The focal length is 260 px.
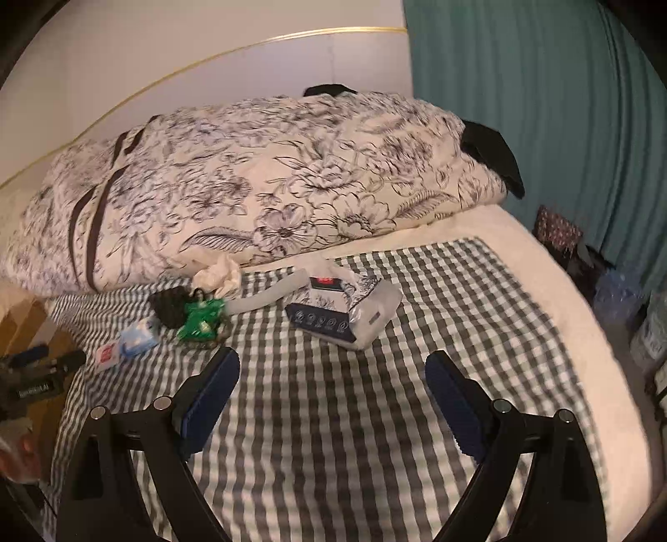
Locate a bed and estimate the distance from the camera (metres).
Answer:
(521, 267), 0.321 metres

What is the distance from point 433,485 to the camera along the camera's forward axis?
14.2 cm

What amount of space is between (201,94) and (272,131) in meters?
0.804

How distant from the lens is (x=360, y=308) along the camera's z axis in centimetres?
23.1

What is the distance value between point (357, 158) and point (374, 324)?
0.319 m

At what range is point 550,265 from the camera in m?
0.309

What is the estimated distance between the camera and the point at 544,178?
3.452 ft

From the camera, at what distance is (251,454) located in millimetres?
186

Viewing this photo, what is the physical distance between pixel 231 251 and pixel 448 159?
1.515 ft

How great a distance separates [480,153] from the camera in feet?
1.588

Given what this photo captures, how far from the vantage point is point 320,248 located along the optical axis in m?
0.421

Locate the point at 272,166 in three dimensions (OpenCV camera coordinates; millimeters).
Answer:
(-108, -197, 410)

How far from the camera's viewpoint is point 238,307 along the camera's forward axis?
336mm

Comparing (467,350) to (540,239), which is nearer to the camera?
(467,350)

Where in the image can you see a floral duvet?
(292, 179)

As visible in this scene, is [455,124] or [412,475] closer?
[412,475]

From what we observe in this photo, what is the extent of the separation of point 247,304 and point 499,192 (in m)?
0.569

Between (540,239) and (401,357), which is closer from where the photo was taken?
(401,357)

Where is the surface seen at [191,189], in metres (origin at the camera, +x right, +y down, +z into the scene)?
(-0.257, -0.162, 0.392)
